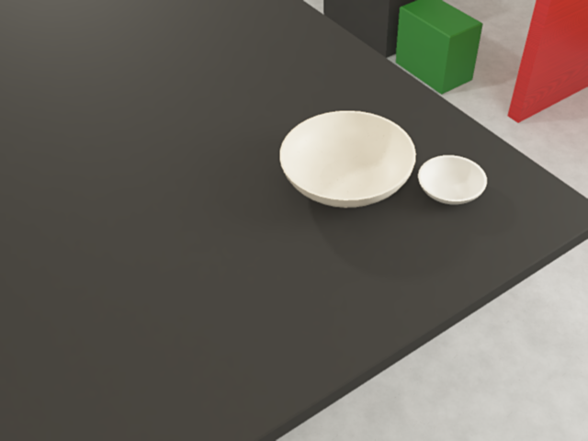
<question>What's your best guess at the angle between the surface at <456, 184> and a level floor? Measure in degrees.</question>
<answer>0°.</answer>
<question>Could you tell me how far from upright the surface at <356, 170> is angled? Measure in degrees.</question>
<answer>90°.</answer>
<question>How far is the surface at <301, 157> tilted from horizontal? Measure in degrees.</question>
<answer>39°.</answer>
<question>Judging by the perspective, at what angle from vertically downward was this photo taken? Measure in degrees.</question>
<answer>43°.</answer>
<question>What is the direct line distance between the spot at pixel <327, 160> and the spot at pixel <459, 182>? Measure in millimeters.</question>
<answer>196 millimeters.</answer>
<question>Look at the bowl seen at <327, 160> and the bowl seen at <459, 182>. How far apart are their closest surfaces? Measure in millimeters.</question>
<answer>16 millimeters.</answer>
